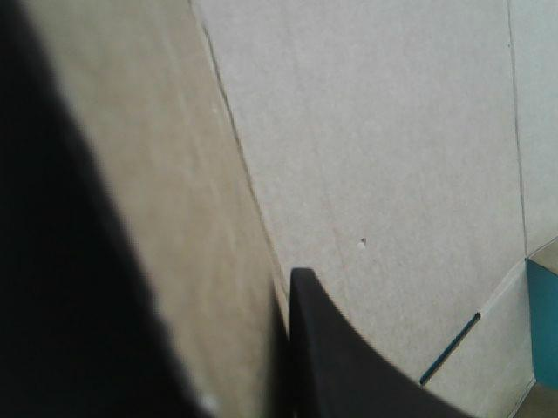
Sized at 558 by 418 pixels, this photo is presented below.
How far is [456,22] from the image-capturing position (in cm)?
21.2

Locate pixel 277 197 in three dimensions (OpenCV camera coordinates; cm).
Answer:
(0.1, 0.3, 16.0)

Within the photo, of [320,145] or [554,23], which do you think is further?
[554,23]

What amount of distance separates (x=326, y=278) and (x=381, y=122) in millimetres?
72

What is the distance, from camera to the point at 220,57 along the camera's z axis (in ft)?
0.455

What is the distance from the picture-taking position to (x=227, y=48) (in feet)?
0.461

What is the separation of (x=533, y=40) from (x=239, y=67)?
20.4cm

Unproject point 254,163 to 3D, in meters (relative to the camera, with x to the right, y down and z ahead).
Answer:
(-0.008, -0.009, 0.151)

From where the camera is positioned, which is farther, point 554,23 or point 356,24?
point 554,23

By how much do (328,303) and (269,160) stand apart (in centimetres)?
7.1

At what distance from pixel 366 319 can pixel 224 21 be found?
140 millimetres

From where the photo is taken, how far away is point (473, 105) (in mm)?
229

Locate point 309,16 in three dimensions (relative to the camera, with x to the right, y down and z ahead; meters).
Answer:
(0.012, -0.063, 0.159)

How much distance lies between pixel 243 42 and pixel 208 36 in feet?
0.042

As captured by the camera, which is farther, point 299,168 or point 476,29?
point 476,29

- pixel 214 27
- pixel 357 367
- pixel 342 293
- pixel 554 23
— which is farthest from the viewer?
pixel 554 23

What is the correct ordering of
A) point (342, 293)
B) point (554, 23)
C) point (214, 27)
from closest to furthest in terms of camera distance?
point (214, 27)
point (342, 293)
point (554, 23)

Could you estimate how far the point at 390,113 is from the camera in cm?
19.2

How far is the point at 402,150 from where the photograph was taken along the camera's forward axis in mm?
199

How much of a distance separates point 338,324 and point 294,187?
0.082 meters

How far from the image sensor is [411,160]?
0.204 m

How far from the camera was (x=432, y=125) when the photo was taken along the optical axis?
0.210 meters

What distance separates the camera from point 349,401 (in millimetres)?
61
